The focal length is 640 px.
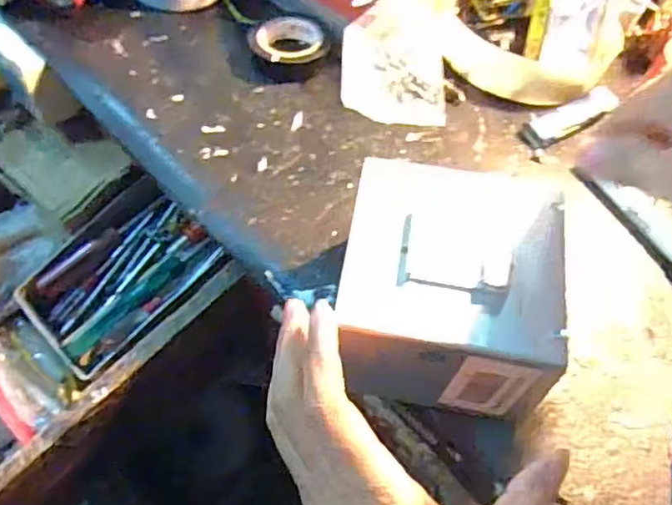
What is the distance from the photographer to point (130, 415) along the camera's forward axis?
876 mm

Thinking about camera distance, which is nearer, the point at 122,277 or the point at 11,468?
the point at 11,468

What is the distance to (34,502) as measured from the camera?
0.47 meters

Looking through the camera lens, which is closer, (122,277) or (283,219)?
(283,219)

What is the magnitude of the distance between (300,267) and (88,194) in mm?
225

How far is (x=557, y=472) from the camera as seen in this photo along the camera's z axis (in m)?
0.27

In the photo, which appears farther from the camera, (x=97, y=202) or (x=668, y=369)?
(x=97, y=202)

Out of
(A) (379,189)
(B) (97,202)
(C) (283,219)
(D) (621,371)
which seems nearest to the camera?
(A) (379,189)

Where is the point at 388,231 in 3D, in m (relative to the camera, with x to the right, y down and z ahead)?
(0.026, -0.010, 0.327)

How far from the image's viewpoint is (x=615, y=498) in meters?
0.34

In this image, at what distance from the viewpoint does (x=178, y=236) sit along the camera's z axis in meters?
0.55

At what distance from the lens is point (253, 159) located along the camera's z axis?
0.46 metres

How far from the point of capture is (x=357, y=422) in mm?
255

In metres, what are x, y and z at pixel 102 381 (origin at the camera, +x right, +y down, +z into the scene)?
(-0.171, 0.094, 0.457)

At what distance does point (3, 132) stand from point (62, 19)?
0.404 feet

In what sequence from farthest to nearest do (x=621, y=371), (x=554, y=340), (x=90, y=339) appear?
(x=90, y=339) → (x=621, y=371) → (x=554, y=340)

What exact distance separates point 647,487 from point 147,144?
0.39m

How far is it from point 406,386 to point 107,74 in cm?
34.0

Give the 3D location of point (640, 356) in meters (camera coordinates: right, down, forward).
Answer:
(0.181, 0.062, 0.389)

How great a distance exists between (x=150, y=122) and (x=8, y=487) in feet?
0.92

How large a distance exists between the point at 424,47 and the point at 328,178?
0.448 feet

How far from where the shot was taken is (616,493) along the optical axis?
1.110 ft

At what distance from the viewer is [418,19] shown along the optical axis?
1.633 feet
